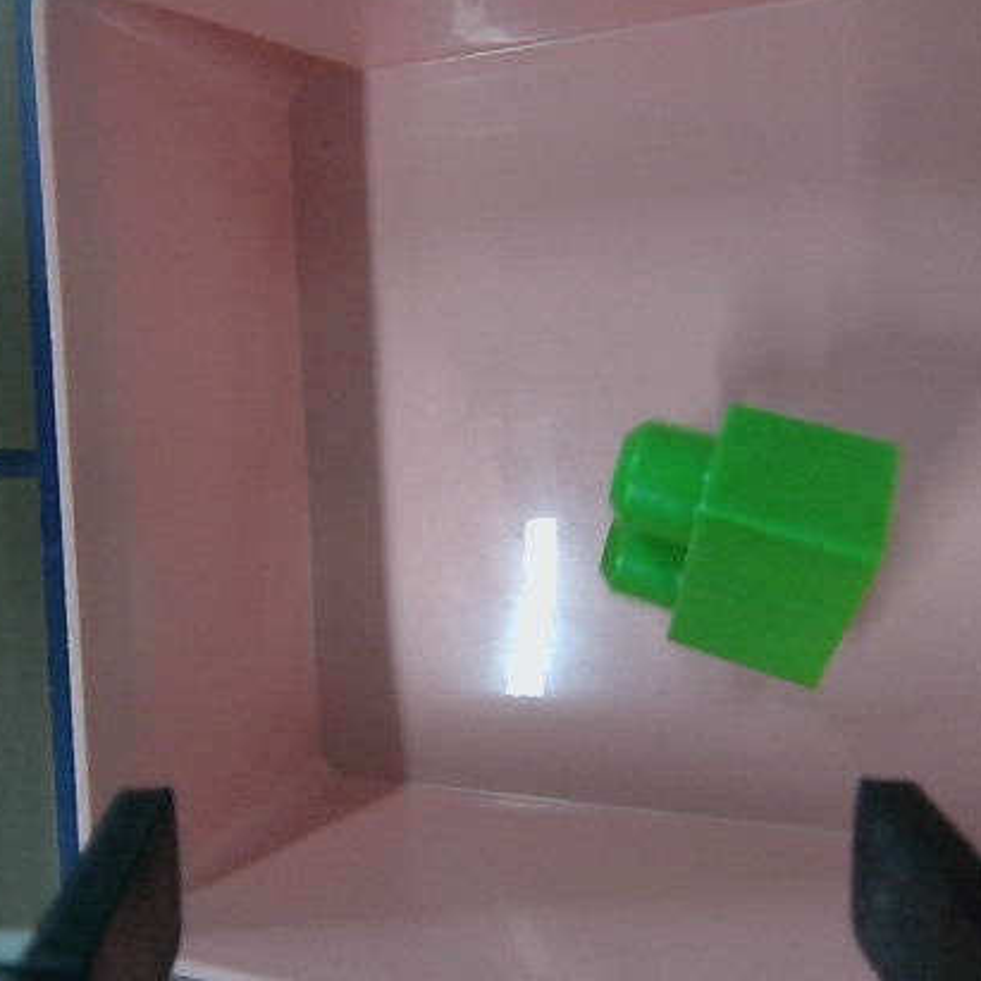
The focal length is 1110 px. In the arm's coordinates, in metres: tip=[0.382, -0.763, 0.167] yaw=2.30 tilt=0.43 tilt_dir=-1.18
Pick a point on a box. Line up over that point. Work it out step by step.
Box: pixel (488, 156)
Spot straight below the gripper: (674, 653)
Gap right in the image: about -0.057 m
Gap up in the image: about 0.136 m
Image right, in the arm's axes = (cos(yaw), sin(yaw)) = (cos(2.30), sin(2.30)) = (-0.666, 0.746)
Image up, in the arm's axes = (-sin(yaw), cos(yaw)) = (-0.746, -0.666)
Move = gap right * image right + gap up * image up = -0.057 * (-0.666, 0.746) + 0.136 * (-0.746, -0.666) = (-0.063, -0.133) m
Goal = tip + move = (0.382, -0.763) + (-0.063, -0.133) = (0.319, -0.896) m
Distance to move = sqrt((-0.063)^2 + (-0.133)^2) = 0.147 m
Already lined up (within 0.02 m)? 0.147 >= 0.02, so no
